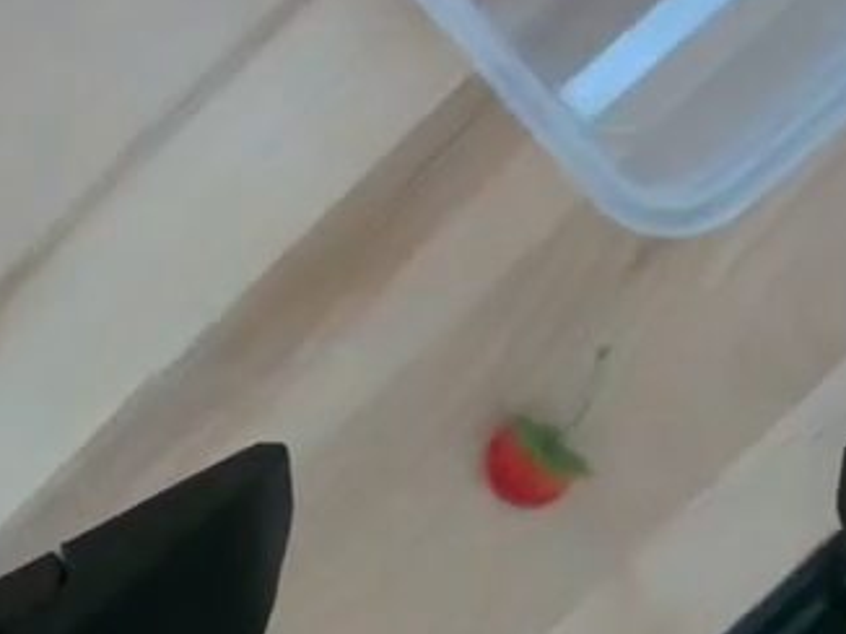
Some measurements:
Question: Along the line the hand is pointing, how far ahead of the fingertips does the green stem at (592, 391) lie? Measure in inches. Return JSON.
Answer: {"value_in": 5.3}

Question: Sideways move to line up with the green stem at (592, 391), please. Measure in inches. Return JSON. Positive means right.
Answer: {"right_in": 0.7}

